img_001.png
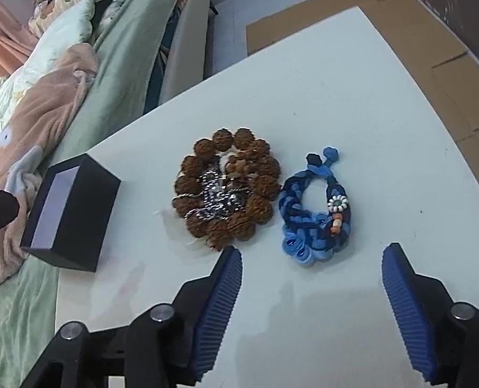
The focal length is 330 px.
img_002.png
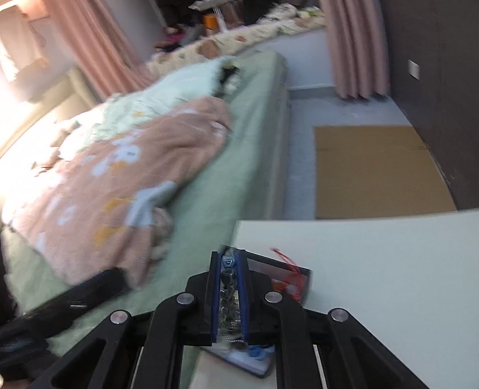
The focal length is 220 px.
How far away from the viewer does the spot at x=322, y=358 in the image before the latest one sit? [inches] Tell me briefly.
Looks like 7 inches.

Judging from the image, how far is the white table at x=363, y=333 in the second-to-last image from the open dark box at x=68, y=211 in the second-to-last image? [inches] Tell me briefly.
About 12 inches.

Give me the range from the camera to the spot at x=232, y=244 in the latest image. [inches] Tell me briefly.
The depth is 13 inches.

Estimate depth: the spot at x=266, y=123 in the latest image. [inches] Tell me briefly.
Maybe 26 inches.

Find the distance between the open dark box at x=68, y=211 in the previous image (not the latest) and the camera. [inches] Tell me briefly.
Looks like 12 inches.

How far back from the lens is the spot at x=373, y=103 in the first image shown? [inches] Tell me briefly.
That's 9 inches.

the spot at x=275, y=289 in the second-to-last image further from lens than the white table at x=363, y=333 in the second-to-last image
yes

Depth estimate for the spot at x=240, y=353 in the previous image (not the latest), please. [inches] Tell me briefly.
Depth: 8 inches.

